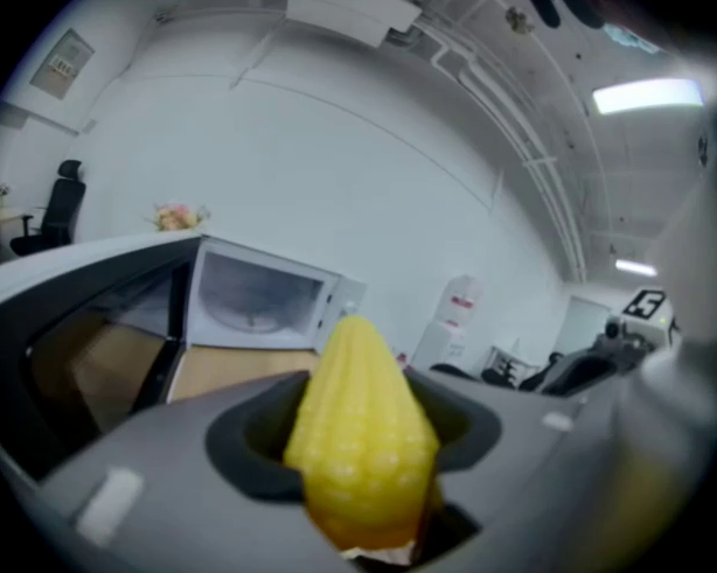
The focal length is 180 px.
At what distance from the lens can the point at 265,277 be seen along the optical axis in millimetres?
561

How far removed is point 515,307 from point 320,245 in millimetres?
2777

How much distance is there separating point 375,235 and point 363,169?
1.546 ft

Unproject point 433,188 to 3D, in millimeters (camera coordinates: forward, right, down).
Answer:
(1284, 625, -810)

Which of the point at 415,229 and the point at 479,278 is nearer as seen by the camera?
the point at 415,229

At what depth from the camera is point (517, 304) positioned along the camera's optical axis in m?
2.09

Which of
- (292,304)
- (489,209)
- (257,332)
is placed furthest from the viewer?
(489,209)

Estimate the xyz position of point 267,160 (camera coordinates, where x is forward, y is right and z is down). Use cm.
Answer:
(89.6, -56.9, -80.1)

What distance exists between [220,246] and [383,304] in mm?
1182

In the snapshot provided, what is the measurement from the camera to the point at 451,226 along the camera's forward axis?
1.41 metres

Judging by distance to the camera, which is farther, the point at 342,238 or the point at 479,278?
the point at 479,278

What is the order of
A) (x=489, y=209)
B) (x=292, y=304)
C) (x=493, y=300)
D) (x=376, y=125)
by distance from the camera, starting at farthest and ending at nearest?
(x=493, y=300), (x=489, y=209), (x=376, y=125), (x=292, y=304)

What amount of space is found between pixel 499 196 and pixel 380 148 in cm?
150.8

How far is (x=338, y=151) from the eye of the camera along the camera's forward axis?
1.01 m

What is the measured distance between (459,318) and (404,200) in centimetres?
106.1

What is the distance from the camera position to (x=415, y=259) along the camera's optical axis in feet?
4.43

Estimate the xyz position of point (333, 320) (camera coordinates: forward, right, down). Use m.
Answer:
(0.470, -0.068, 0.092)

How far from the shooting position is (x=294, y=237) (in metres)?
1.06

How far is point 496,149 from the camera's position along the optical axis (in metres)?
1.45

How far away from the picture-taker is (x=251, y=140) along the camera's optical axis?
2.719ft

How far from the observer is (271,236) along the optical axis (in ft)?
3.32

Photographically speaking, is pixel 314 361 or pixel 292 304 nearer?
pixel 314 361

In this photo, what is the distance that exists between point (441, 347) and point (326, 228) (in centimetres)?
128.7
